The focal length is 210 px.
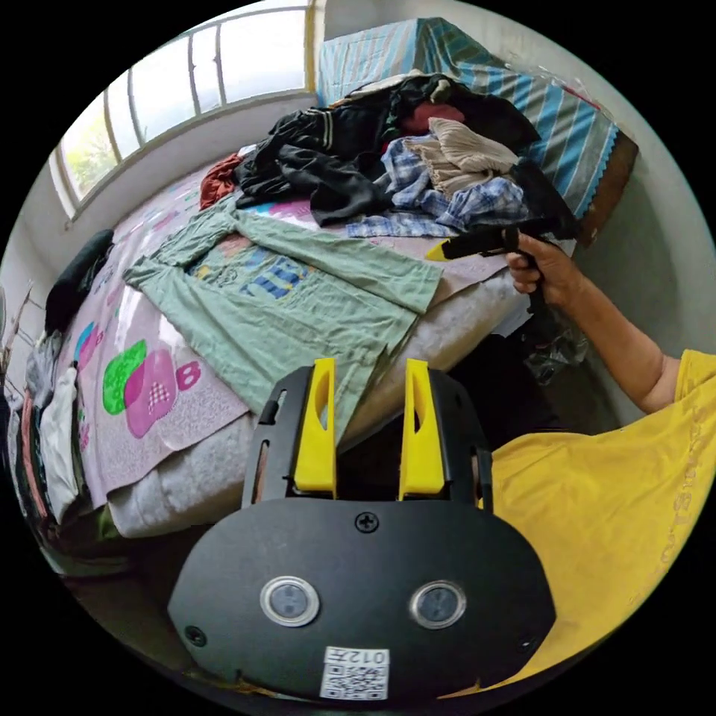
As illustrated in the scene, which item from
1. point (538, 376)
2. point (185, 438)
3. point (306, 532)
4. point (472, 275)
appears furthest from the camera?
point (538, 376)

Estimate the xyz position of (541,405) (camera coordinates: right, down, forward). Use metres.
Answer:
(0.423, 0.096, 0.375)

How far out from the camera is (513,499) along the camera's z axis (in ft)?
0.631

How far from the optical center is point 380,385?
243 millimetres

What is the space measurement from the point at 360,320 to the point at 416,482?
0.753 ft

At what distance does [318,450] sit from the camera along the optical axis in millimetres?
72

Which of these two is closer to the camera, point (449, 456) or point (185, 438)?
point (449, 456)

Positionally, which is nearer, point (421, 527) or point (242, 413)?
point (421, 527)

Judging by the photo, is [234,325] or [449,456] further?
[234,325]

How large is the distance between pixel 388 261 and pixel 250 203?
1.608ft

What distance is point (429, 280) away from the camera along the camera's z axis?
0.298 meters

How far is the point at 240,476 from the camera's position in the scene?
193 mm

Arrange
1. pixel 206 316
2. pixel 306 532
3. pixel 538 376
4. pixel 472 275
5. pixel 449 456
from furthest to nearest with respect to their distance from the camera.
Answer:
1. pixel 538 376
2. pixel 472 275
3. pixel 206 316
4. pixel 449 456
5. pixel 306 532

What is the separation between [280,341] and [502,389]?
1.597 ft

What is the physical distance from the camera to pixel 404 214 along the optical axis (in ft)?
1.320

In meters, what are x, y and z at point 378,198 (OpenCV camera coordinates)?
(0.041, -0.374, 0.385)

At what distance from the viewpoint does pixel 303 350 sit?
0.243 metres

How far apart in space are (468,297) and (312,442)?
0.323 m

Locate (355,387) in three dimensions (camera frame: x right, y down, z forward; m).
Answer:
(-0.006, 0.026, 0.237)

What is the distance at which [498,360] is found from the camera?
482mm

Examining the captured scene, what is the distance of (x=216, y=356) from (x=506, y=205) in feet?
1.970

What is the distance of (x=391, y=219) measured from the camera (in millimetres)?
394

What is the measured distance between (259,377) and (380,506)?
21.7 cm
